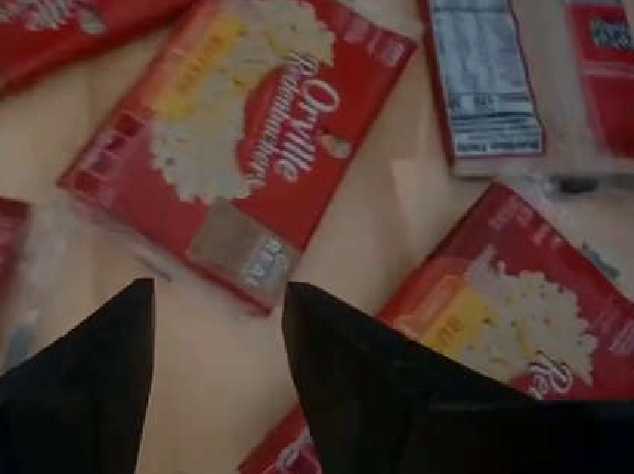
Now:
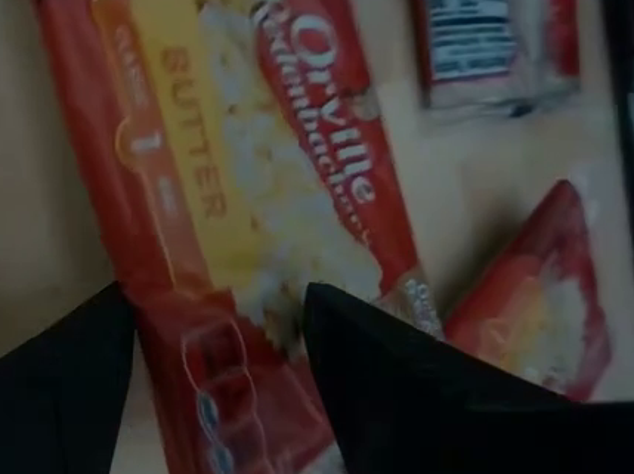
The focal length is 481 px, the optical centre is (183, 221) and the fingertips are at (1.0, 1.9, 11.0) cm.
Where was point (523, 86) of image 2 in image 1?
[564, 164]
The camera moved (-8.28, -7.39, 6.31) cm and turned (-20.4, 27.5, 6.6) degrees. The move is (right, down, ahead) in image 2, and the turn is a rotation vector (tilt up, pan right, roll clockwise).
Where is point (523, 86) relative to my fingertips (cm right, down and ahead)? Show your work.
In image 1: (564, 164)
Lens distortion: small
With the camera's turn undone = (564, 164) rotated by (20.4, -27.5, -6.6) degrees = (279, -22)
Shift in x = 279 - 523 = -244 px
Pixels from centre = 279 - 183 = 96 px
Depth = (focal length * move right - pixels from centre * move ahead) / shift = (481 * (-8.28) - 96 * 6.31) / (-244) = (-3982.68 - 605.76) / (-244) = -4588.44 / (-244) = 18.8 cm
Right of the camera ≈ 13.5 cm
Down from the camera ≈ -5.4 cm
Offset = (right, down, depth) - fingertips = (13.5, -5.4, 18.8) - (1.0, 1.9, 11.0) = (12.5, -7.3, 7.8) cm
Between the fingers? no
